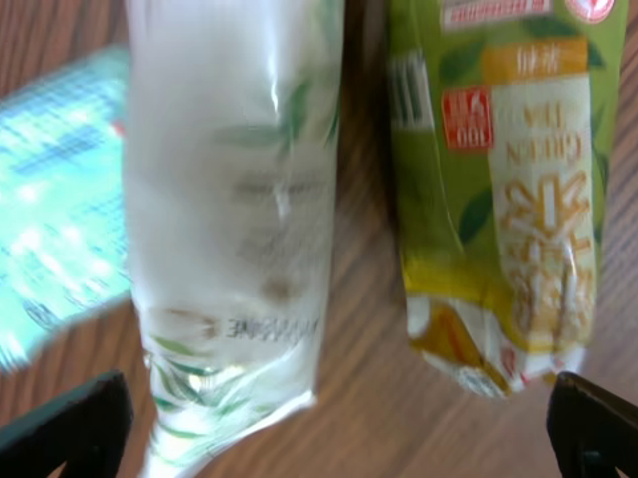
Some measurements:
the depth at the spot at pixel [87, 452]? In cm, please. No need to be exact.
About 8 cm.

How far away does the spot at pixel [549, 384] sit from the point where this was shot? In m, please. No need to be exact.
About 0.19 m.

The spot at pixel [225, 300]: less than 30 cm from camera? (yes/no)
Yes.

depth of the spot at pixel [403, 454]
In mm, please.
About 210 mm.

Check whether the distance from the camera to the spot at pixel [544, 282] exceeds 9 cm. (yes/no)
Yes.

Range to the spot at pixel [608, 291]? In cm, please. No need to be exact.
About 17 cm.

